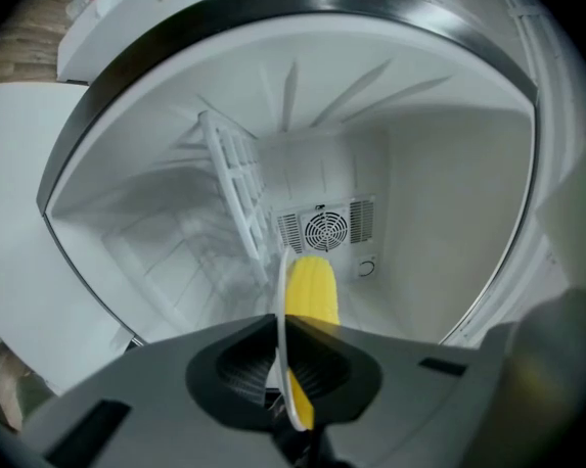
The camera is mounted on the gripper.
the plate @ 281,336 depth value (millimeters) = 97
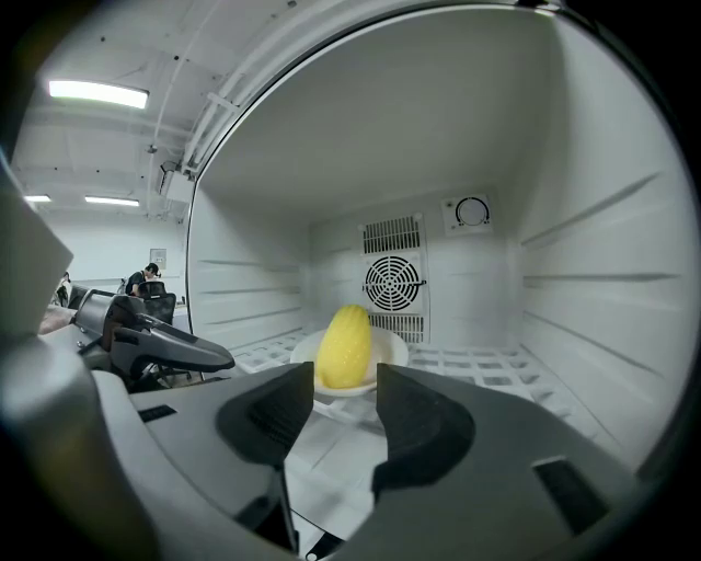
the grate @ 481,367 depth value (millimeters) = 127
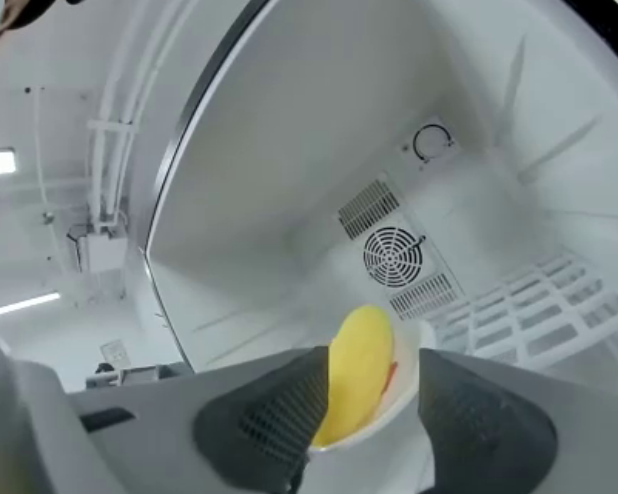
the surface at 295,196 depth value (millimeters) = 314
